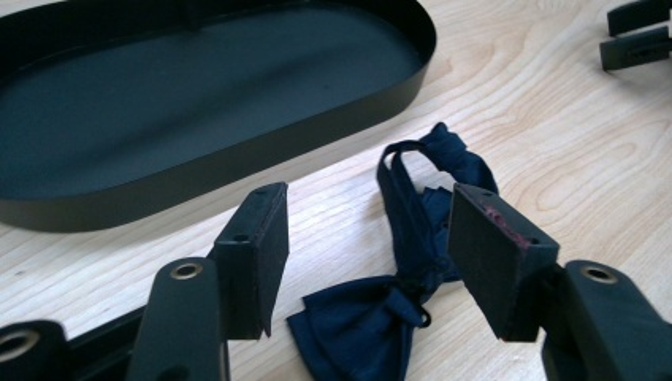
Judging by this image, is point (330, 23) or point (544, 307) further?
point (330, 23)

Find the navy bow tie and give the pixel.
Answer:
(397, 310)

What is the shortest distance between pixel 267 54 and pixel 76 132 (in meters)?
0.129

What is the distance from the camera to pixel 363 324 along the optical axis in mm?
145

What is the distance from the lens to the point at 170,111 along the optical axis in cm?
20.9

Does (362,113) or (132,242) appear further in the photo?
(362,113)

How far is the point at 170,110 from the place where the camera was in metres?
0.210

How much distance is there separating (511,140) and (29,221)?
26.5cm

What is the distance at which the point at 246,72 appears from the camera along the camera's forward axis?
23.6cm

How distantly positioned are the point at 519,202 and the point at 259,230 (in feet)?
0.564

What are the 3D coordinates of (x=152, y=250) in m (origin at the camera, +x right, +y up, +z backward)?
(-0.086, -0.028, -0.161)

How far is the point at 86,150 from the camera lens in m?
0.189

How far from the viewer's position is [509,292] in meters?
0.073

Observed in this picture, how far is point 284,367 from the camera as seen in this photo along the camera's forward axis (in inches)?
5.48

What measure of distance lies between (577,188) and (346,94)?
155 millimetres

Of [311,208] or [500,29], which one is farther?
[500,29]

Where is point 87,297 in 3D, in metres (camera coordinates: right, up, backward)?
(-0.107, -0.046, -0.147)

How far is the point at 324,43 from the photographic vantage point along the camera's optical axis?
0.263m
